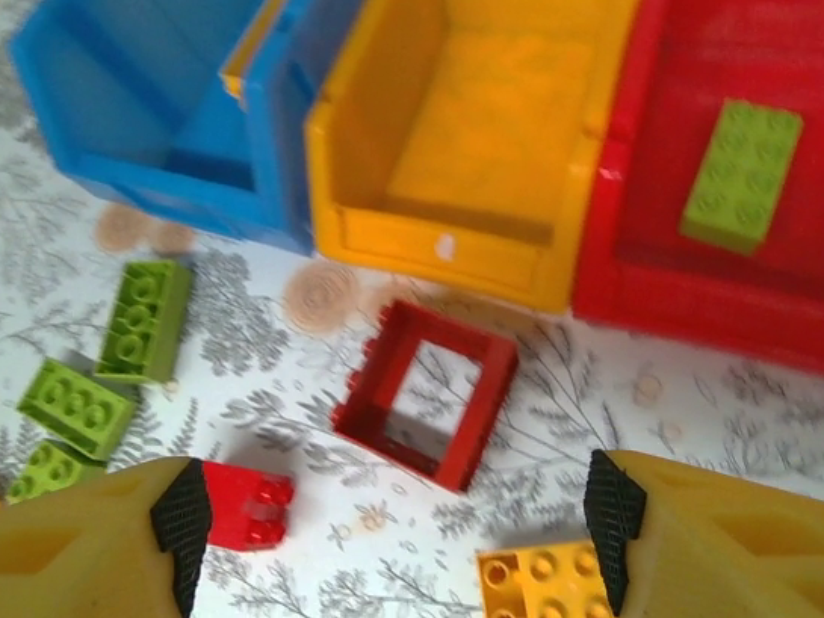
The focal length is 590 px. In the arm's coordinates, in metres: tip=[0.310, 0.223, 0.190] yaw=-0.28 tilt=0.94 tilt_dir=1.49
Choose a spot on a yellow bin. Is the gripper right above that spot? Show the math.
Yellow bin: at (439, 237)
Going straight down, the gripper lands at: (506, 526)
Error right in the picture ≈ -0.013 m
Error up in the picture ≈ 0.113 m
Picture right, in the arm's axes = (cos(yaw), sin(yaw)) = (cos(-0.28), sin(-0.28)) = (0.961, -0.276)
Picture up, in the arm's axes = (-sin(yaw), cos(yaw)) = (0.276, 0.961)
Move = error right * picture right + error up * picture up = -0.013 * (0.961, -0.276) + 0.113 * (0.276, 0.961) = (0.019, 0.112) m
Goal = tip + move = (0.310, 0.223) + (0.019, 0.112) = (0.329, 0.335) m
Distance to move = sqrt(0.019^2 + 0.112^2) = 0.114 m
Lined up (within 0.02 m)? 0.114 >= 0.02, so no
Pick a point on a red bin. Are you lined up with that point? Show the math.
Red bin: at (717, 305)
Going straight down, the gripper lands at: (506, 526)
Error right in the picture ≈ 0.089 m
Error up in the picture ≈ 0.070 m
Picture right, in the arm's axes = (cos(yaw), sin(yaw)) = (cos(-0.28), sin(-0.28)) = (0.961, -0.276)
Picture up, in the arm's axes = (-sin(yaw), cos(yaw)) = (0.276, 0.961)
Move = error right * picture right + error up * picture up = 0.089 * (0.961, -0.276) + 0.070 * (0.276, 0.961) = (0.105, 0.043) m
Goal = tip + move = (0.310, 0.223) + (0.105, 0.043) = (0.415, 0.266) m
Distance to move = sqrt(0.105^2 + 0.043^2) = 0.113 m
Lined up (within 0.02 m)? 0.113 >= 0.02, so no
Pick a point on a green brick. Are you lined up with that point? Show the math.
Green brick: at (741, 174)
Going straight down, the gripper lands at: (506, 526)
Error right in the picture ≈ 0.118 m
Error up in the picture ≈ 0.134 m
Picture right, in the arm's axes = (cos(yaw), sin(yaw)) = (cos(-0.28), sin(-0.28)) = (0.961, -0.276)
Picture up, in the arm's axes = (-sin(yaw), cos(yaw)) = (0.276, 0.961)
Move = error right * picture right + error up * picture up = 0.118 * (0.961, -0.276) + 0.134 * (0.276, 0.961) = (0.150, 0.096) m
Goal = tip + move = (0.310, 0.223) + (0.150, 0.096) = (0.460, 0.319) m
Distance to move = sqrt(0.150^2 + 0.096^2) = 0.178 m
Lined up (within 0.02 m)? 0.178 >= 0.02, so no
